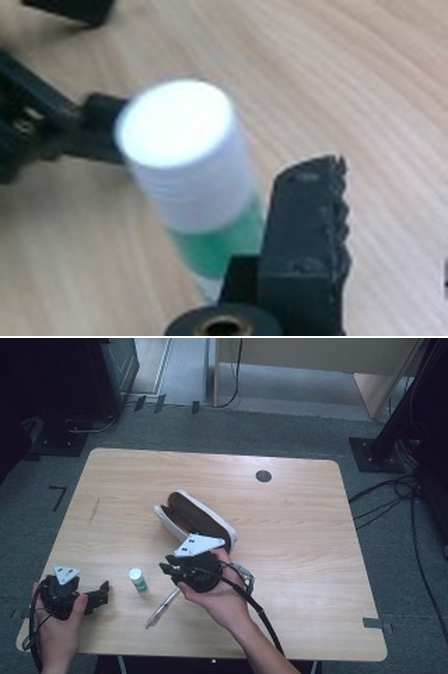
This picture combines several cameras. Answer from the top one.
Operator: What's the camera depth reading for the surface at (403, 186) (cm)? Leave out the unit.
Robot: 25.0
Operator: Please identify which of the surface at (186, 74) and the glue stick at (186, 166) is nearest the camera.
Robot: glue stick at (186, 166)
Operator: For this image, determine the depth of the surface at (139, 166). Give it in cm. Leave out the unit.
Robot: 15.6
